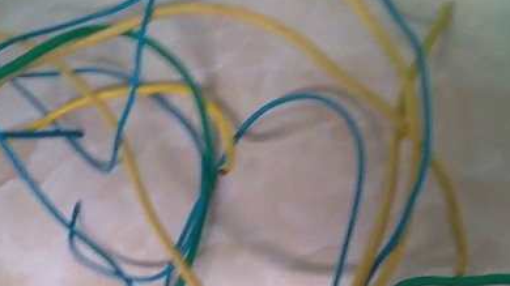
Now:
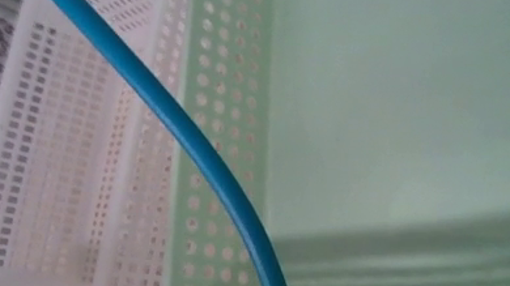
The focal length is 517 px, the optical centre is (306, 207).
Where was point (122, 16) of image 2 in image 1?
out of view
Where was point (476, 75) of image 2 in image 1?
out of view
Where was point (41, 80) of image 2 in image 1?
out of view
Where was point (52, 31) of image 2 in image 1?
out of view
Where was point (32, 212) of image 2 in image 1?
out of view
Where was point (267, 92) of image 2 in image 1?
out of view
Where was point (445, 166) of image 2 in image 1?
out of view
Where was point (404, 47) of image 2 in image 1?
out of view
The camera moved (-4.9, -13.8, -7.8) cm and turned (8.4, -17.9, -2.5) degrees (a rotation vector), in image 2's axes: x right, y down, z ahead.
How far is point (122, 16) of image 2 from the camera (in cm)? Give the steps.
Match in image 1: out of view, so can't triangulate
Depth by eye ≈ 52.6 cm
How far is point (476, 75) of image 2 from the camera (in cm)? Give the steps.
Match in image 1: out of view, so can't triangulate
Depth by eye ≈ 29.9 cm
